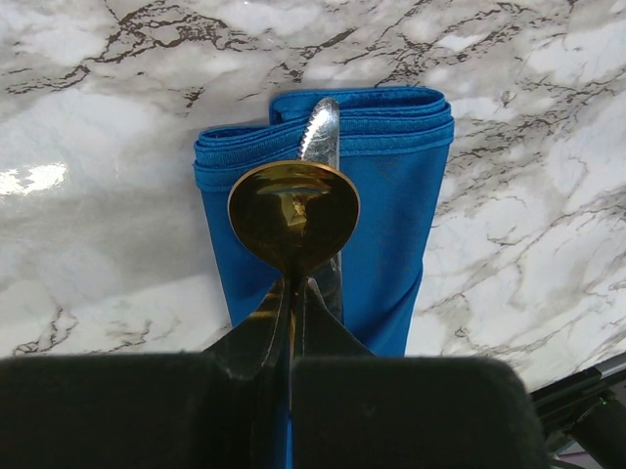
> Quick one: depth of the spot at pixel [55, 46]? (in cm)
10.2 cm
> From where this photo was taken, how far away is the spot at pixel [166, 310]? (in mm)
158 mm
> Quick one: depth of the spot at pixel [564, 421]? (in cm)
40.2 cm
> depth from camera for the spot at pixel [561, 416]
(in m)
0.392 m
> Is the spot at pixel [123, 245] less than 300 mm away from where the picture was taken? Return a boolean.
true
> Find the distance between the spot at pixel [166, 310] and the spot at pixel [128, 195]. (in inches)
2.1 in
